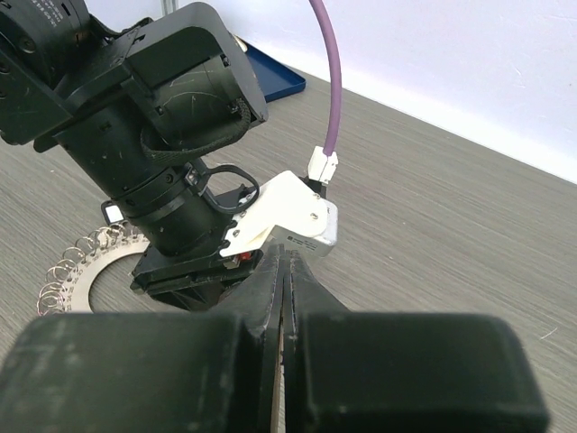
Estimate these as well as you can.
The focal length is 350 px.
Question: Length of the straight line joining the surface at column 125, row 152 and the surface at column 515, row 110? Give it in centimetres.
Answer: Roughly 60.5 centimetres

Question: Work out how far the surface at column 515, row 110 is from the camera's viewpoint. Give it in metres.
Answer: Roughly 0.568 metres

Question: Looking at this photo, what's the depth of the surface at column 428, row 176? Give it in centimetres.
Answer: Roughly 51.7 centimetres

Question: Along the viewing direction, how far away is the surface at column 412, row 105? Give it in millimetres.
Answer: Roughly 654 millimetres

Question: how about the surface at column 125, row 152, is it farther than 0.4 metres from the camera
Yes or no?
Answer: No

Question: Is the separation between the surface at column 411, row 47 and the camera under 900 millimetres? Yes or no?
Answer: Yes

